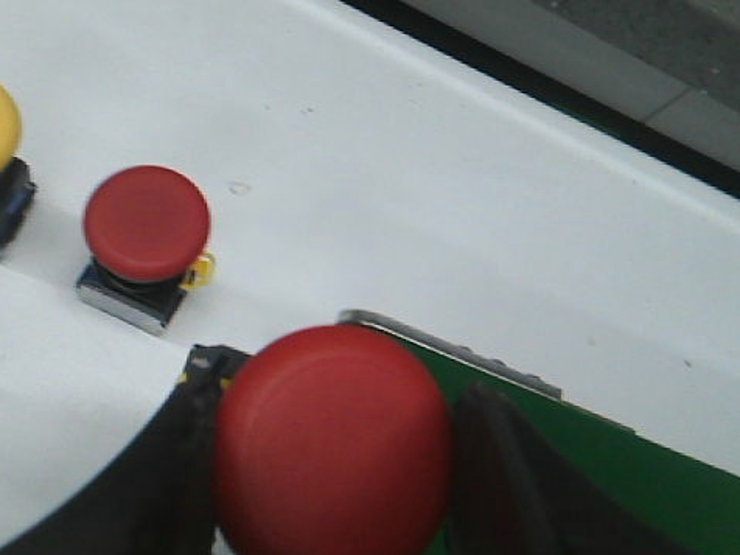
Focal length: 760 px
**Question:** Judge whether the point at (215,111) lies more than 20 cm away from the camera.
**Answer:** Yes

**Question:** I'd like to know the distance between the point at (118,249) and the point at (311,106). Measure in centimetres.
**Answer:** 15.2 cm

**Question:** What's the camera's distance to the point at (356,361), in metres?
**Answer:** 0.116 m

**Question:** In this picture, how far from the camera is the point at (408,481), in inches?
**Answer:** 4.4 in

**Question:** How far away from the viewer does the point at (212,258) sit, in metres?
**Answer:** 0.274 m

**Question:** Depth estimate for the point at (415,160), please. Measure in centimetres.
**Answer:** 36.3 cm

